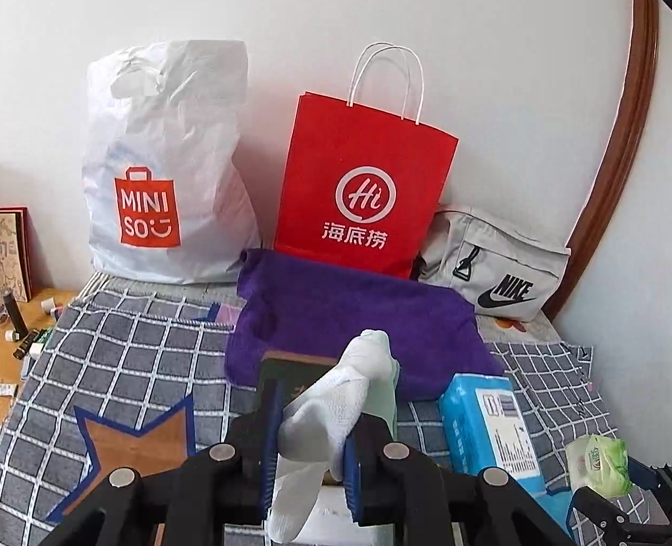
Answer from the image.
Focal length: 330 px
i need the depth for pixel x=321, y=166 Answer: 42.7 centimetres
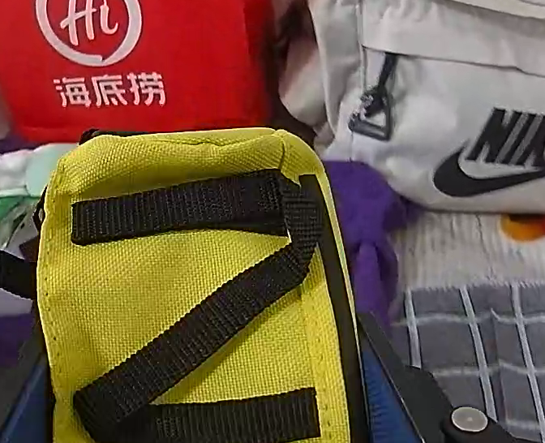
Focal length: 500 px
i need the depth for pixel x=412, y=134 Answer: 34.3 centimetres
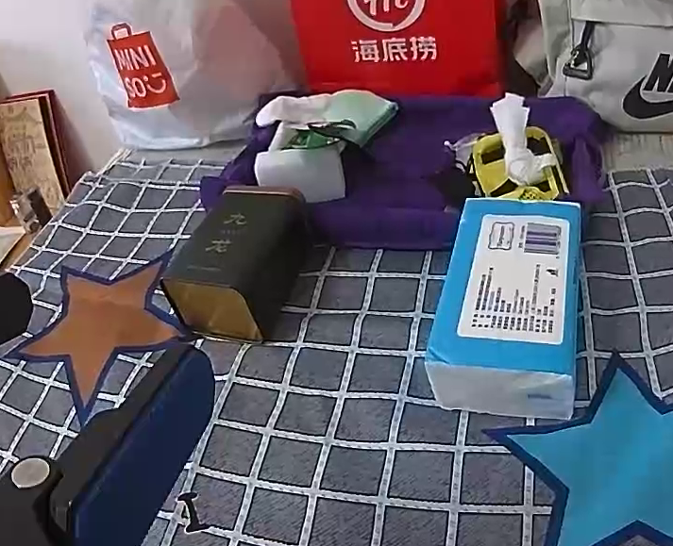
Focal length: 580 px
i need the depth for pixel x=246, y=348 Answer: 45.0 centimetres
